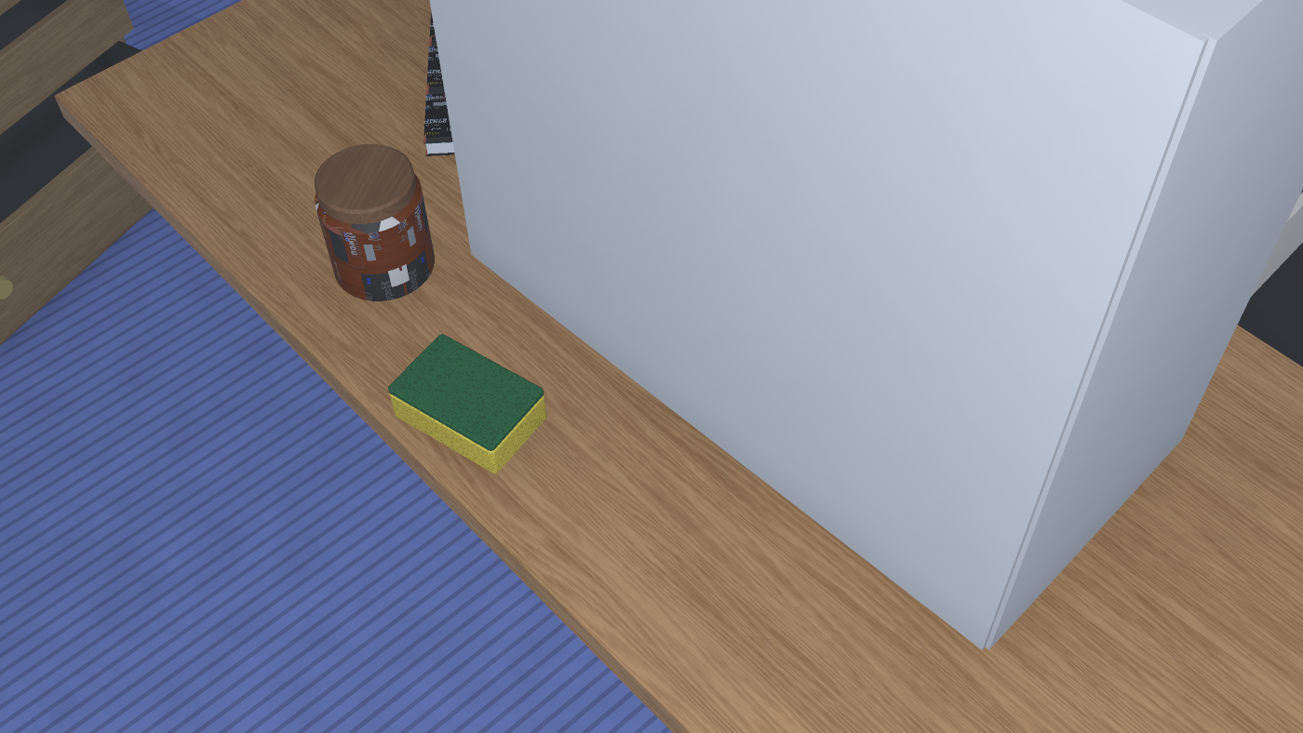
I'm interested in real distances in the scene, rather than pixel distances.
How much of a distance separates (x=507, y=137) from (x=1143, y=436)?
47.3 cm

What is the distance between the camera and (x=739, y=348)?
94.4cm

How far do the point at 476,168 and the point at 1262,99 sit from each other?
584 millimetres

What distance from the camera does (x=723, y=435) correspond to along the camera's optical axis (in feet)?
3.392

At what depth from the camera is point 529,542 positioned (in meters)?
1.001

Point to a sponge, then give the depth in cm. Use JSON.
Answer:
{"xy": [468, 403], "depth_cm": 103.2}

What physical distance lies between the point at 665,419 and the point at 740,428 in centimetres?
7.6

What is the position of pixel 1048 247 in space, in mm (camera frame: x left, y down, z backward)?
(-188, -56, -677)

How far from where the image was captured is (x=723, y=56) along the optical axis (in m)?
0.772

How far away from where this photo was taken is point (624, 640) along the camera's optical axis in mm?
953

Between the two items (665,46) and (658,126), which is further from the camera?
(658,126)

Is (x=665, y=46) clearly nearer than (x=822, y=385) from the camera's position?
Yes

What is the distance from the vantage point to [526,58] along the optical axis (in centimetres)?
92.3

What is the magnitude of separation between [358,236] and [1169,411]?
1.931ft

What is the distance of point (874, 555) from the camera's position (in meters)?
0.976

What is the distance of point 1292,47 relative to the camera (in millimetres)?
640

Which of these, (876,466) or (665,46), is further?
(876,466)

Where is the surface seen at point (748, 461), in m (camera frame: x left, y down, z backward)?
(-0.070, 0.069, -1.029)
